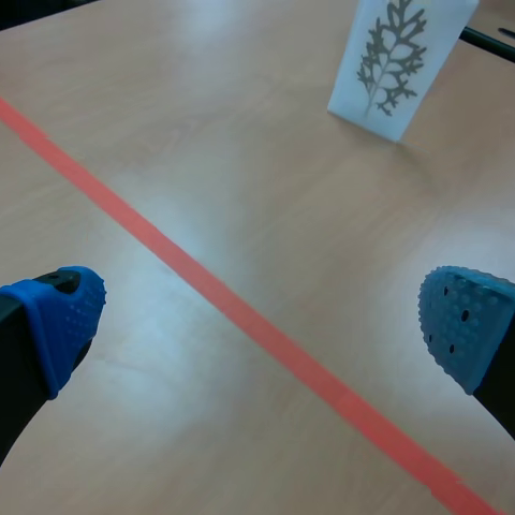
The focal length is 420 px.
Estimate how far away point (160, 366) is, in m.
0.284
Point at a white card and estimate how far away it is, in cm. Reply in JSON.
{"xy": [399, 67], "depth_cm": 40.4}
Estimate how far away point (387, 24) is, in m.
0.385
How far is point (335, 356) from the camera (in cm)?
30.0
